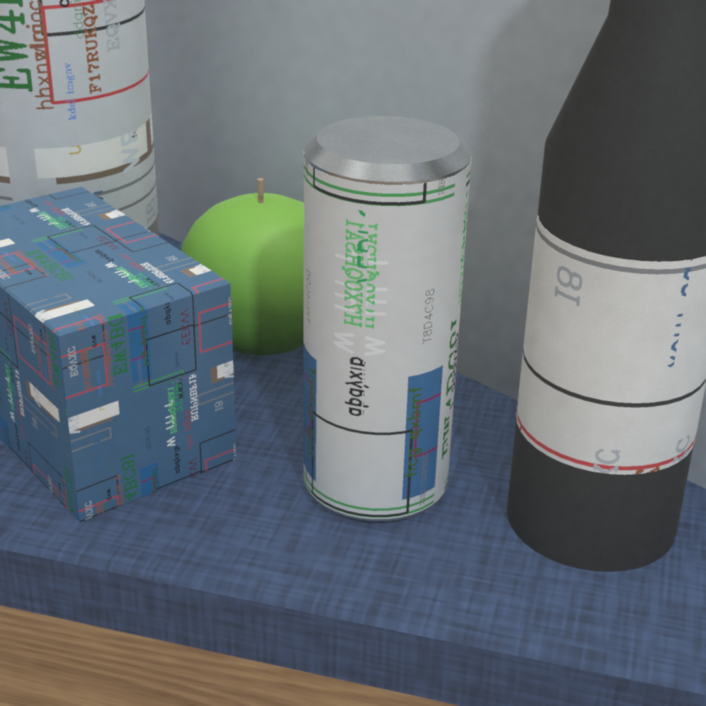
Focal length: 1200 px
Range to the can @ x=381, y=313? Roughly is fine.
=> About 38 cm from the camera.
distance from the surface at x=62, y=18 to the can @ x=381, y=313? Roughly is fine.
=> Estimated: 20 cm.
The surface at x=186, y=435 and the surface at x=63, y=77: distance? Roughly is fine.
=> Roughly 16 cm.
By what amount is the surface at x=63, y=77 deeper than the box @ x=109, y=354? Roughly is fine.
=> Roughly 8 cm.
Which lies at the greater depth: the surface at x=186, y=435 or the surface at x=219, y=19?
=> the surface at x=219, y=19
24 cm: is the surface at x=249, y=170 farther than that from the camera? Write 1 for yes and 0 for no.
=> 1
